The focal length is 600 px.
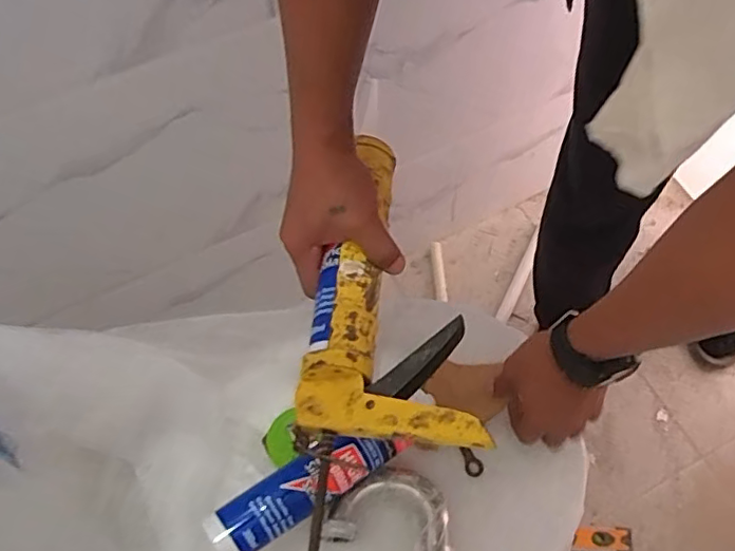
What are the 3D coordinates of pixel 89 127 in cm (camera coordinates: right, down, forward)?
(-28.5, -14.8, 69.9)

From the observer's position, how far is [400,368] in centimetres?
43.4

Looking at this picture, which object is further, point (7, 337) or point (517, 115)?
point (517, 115)

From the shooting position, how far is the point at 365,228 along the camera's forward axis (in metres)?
0.480

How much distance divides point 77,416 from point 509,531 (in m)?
0.394

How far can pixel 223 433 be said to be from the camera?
58.9 cm

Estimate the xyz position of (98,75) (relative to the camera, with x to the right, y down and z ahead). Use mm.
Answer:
(-258, -190, 662)

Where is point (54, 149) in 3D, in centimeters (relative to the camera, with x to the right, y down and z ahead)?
(-32.4, -12.6, 70.7)

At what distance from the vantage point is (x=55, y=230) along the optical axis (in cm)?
77.6

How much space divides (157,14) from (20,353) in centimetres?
34.5

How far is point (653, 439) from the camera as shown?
3.075 ft

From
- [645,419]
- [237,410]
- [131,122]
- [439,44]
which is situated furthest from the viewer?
[645,419]

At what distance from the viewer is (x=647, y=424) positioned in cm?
95.0

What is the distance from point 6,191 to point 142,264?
7.49 inches

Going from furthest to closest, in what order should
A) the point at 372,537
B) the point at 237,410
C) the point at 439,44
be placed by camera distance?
the point at 439,44 → the point at 237,410 → the point at 372,537

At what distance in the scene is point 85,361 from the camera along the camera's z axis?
1.753 feet

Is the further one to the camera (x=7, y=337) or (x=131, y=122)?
(x=131, y=122)

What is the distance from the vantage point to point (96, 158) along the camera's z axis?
2.407 ft

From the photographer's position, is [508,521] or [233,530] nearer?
[233,530]

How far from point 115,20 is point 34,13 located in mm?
64

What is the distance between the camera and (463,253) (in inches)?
44.95

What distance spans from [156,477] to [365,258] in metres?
0.284

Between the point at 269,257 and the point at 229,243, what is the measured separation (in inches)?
2.58
